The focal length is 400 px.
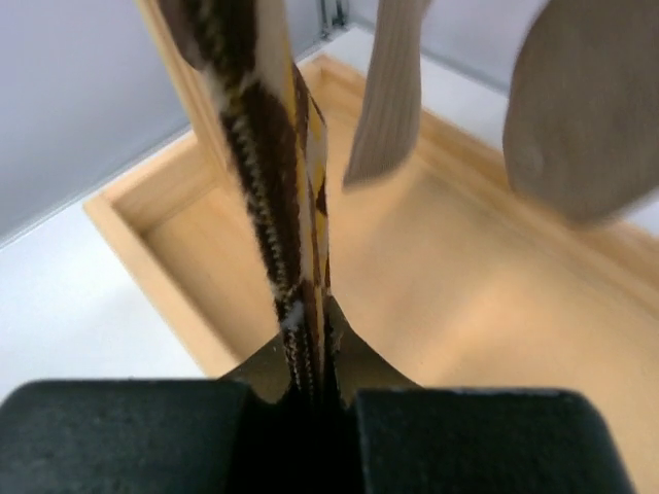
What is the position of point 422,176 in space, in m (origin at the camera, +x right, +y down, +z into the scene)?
(0.075, -0.059, 0.324)

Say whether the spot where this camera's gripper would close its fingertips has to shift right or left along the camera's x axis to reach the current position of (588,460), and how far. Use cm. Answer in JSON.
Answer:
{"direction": "right", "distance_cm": 2.3}

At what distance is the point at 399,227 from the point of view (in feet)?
0.985

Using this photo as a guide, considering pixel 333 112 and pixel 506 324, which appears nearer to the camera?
pixel 506 324

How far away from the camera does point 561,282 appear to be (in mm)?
265

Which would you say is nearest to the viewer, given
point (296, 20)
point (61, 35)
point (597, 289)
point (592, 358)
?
point (592, 358)

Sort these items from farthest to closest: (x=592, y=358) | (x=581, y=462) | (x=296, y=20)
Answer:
(x=296, y=20) → (x=592, y=358) → (x=581, y=462)

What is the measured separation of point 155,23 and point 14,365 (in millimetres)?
246

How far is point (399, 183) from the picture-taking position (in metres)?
0.322

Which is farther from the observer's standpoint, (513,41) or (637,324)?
(513,41)

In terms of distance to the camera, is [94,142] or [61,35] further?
[94,142]

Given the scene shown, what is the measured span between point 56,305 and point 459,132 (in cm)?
32.8

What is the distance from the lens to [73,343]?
28.1 centimetres

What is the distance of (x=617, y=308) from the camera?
25.3 centimetres

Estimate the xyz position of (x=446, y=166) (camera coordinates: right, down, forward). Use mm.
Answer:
(93, -67, 321)

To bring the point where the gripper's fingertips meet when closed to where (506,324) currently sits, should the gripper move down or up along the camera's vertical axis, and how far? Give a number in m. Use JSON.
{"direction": "down", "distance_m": 0.027}

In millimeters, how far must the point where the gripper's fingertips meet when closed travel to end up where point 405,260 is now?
149

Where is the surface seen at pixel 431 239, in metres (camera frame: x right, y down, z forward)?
(0.074, -0.008, 0.293)

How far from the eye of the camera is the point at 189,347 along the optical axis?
0.220 meters

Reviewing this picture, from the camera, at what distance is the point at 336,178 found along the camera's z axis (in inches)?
13.04

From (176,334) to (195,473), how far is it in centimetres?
21.2

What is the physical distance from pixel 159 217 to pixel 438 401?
13.01 inches

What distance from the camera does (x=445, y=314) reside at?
0.262m

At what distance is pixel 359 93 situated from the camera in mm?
347

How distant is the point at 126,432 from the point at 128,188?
0.999 feet

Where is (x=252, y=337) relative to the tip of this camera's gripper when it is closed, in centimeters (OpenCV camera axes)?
(-4.7, 3.7, 11.7)

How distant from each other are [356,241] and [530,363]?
13.8 cm
